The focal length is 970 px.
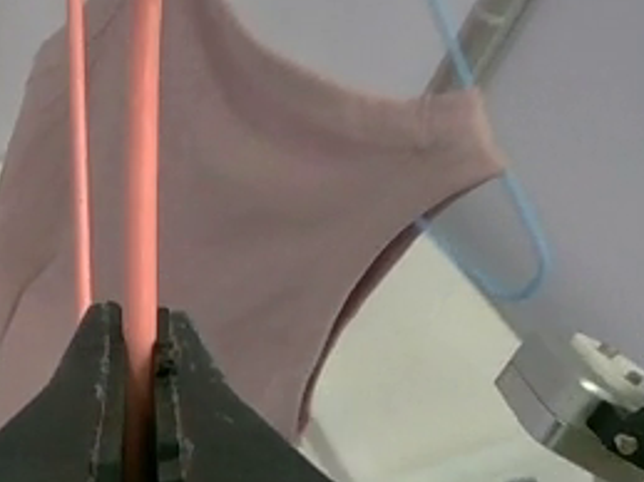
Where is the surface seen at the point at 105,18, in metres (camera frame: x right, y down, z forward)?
(-0.141, -0.146, 0.617)

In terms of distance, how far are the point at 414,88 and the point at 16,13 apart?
20.19 inches

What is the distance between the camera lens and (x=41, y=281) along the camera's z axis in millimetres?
703

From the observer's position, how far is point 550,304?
3.603 feet

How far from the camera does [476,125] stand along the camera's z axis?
466 millimetres

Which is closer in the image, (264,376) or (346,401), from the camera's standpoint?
(264,376)

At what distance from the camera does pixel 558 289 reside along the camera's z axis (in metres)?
1.09

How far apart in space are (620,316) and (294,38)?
0.43 metres

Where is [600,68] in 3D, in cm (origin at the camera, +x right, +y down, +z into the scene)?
(27.8, -17.7, 103.7)

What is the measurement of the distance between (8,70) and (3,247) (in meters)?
0.19

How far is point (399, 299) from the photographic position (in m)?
0.98

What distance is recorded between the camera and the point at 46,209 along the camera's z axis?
0.69m

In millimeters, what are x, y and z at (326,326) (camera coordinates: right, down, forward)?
(1, 46, 533)

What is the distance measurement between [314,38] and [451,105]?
545mm

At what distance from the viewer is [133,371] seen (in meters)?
0.11

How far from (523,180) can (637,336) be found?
207mm

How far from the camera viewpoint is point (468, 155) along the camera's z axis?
468 mm

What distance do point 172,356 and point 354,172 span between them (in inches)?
15.46

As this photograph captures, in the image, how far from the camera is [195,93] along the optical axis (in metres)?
0.57
